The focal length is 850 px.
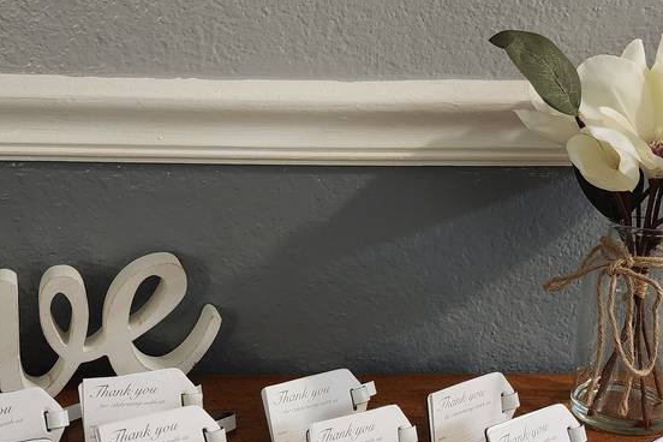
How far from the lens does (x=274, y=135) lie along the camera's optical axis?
0.96m

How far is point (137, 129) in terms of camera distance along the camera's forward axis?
952 mm

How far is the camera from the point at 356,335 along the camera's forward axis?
102cm

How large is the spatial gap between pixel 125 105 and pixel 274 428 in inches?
15.1

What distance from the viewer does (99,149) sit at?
951 millimetres

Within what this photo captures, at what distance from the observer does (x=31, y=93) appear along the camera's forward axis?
0.93 meters

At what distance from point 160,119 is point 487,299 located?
0.43 meters

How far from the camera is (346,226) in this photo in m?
0.99

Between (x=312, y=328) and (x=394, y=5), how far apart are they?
384 millimetres

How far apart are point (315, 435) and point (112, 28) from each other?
0.50m

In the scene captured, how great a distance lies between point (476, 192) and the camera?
0.99m

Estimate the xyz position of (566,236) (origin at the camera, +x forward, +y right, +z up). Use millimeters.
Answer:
(999, 280, -18)

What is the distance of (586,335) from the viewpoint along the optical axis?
0.90 m

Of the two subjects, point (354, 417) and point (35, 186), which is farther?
point (35, 186)

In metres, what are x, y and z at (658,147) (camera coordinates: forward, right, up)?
(0.79, 0.31, 0.07)

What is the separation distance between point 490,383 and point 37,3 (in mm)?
624

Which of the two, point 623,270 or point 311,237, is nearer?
point 623,270

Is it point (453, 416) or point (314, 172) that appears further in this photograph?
point (314, 172)

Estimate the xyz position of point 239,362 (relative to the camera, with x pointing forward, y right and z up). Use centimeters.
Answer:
(102, -11, -17)

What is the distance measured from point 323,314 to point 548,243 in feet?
0.92

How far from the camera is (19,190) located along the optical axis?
965 mm
